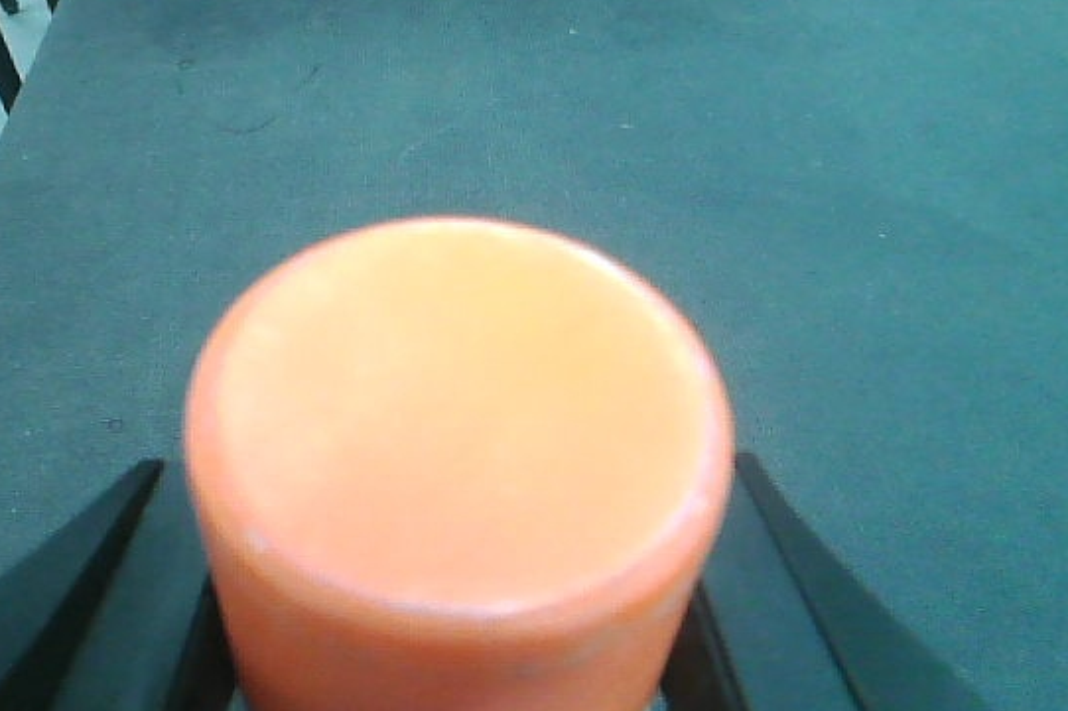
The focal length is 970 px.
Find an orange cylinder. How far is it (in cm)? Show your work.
Position in the image: (458, 406)
Edge pixels: (190, 487), (730, 487)
Span in the image = 730 − 190 = 540 px
Physical span ≈ 4.4 cm
Depth = focal length × physical span ÷ span in the image = 970 × 4.4 ÷ 540 = 7.9 cm
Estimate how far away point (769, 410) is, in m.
0.490
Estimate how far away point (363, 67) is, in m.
0.709
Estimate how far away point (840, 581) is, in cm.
9.0
